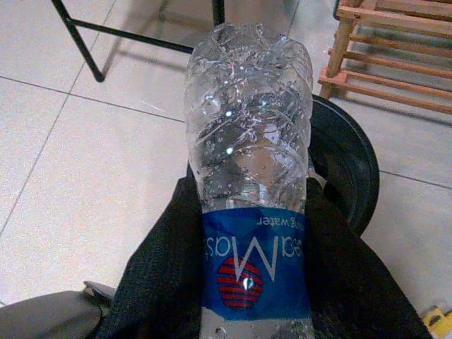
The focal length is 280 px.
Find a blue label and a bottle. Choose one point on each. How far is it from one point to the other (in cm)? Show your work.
Blue label: at (253, 245), depth ≈ 6.3 cm
Bottle: at (248, 99), depth ≈ 8.2 cm
Difference across the image ≈ 3.7 cm
Depth difference = 8.2 - 6.3 = 1.9 cm
Straight-line distance = √(difference across the image² + depth difference²) = √(3.7² + 1.9²) = 4.2 cm
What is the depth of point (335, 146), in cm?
45.6
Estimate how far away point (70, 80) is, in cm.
82.4
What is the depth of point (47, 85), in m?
0.84
